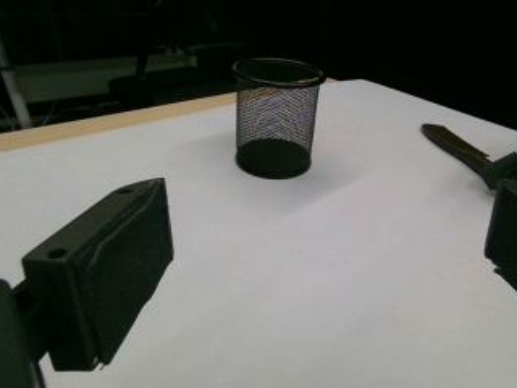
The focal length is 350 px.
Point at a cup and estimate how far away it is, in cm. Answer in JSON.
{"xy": [275, 144], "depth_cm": 33.7}
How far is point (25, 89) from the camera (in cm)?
135.9
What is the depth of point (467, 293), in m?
0.253
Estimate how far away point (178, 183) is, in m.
0.332
